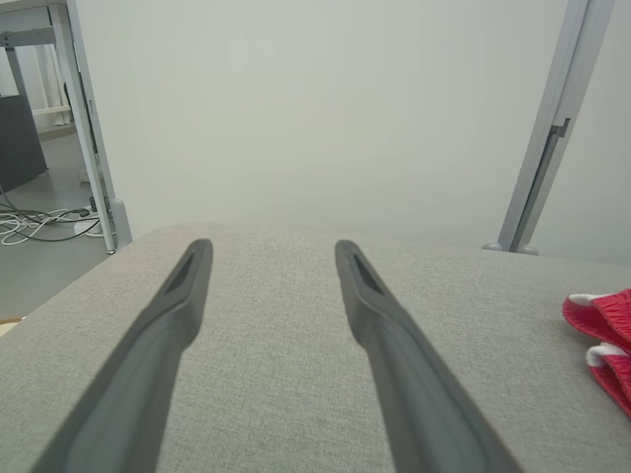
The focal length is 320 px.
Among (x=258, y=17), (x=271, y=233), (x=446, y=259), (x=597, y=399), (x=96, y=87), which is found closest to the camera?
(x=597, y=399)

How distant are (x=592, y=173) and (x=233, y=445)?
30.21 inches

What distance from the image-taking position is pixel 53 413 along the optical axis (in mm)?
202

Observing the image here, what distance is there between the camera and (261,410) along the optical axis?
0.717ft

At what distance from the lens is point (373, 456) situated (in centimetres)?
19.8

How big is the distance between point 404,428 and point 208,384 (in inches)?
8.23

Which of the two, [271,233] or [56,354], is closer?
[56,354]

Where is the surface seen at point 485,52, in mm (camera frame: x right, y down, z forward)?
(297, -323, 574)

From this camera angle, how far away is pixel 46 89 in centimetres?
234.3

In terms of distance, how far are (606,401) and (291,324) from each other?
231mm

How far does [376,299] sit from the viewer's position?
8.3cm

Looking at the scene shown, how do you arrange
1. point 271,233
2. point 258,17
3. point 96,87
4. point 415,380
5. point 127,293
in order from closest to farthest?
point 415,380, point 127,293, point 271,233, point 258,17, point 96,87

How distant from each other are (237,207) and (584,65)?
0.731m

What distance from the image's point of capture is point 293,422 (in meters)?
0.213

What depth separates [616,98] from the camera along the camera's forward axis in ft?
1.895

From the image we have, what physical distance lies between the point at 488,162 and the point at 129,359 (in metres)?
0.722

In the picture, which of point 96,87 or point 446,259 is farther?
point 96,87

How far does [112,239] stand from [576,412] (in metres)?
1.144

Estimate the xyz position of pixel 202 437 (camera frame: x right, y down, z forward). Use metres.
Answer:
(-0.072, 0.129, 0.201)

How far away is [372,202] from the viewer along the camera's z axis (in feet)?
2.409

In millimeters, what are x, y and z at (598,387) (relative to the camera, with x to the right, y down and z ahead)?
(202, 108, 243)

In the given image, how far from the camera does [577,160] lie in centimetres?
63.4

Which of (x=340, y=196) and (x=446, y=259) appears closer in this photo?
(x=446, y=259)
